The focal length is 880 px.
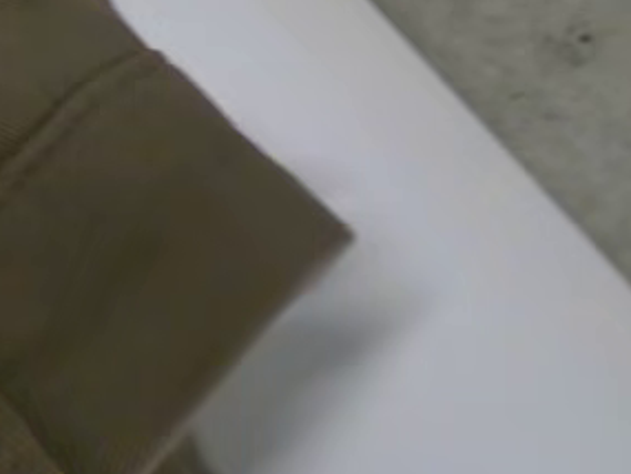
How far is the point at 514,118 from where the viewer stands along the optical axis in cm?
52.0

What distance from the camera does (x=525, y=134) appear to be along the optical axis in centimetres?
51.9

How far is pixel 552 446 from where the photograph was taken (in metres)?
0.351

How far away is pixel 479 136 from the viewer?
0.494 metres

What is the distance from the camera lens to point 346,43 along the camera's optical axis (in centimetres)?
46.0

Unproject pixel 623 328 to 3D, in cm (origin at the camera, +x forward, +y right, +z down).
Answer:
(45.2, 15.8, 4.7)

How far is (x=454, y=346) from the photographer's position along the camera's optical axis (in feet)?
1.155

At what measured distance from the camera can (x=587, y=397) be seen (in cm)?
38.8

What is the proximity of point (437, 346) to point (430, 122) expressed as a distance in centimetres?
15.6

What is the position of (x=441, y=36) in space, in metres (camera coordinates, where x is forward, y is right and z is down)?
(0.531, 0.078, -0.123)

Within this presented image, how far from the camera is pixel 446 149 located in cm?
45.2

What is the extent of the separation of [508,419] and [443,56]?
0.857ft

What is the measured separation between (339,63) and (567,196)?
16.9cm

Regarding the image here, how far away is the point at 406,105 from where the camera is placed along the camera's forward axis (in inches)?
17.97

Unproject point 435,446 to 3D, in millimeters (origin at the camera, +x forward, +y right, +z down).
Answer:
(311, 42, 73)
